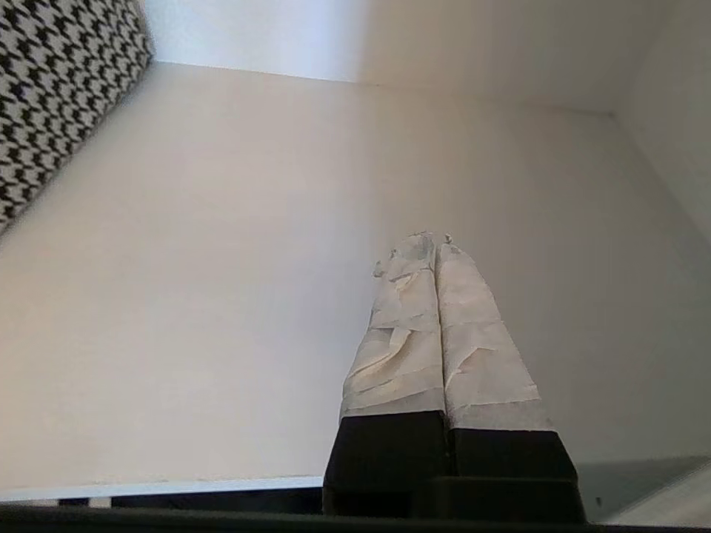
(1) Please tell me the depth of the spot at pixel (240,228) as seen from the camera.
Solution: approximately 44.1 cm
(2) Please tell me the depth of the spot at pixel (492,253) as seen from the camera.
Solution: approximately 46.3 cm
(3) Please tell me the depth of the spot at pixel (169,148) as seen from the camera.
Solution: approximately 50.7 cm
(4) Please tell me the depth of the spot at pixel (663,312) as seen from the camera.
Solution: approximately 43.8 cm
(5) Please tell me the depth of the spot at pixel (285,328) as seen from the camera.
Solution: approximately 37.0 cm
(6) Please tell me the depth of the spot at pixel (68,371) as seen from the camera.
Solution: approximately 32.4 cm
